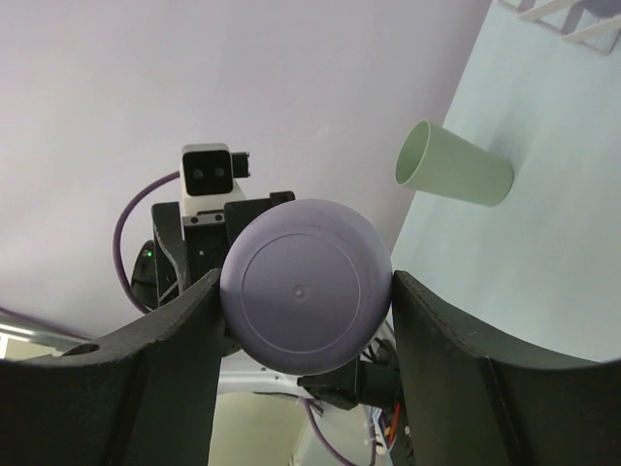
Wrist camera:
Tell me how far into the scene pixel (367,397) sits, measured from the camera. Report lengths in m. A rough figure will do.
I'd say 0.54 m.
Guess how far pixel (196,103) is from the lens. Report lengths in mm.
Approximately 720 mm.
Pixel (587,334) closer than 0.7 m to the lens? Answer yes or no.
Yes
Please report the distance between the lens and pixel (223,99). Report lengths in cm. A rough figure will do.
It's 72 cm away.
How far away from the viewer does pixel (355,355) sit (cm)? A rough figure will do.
13 cm or so.
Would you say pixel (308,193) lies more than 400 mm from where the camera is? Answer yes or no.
Yes
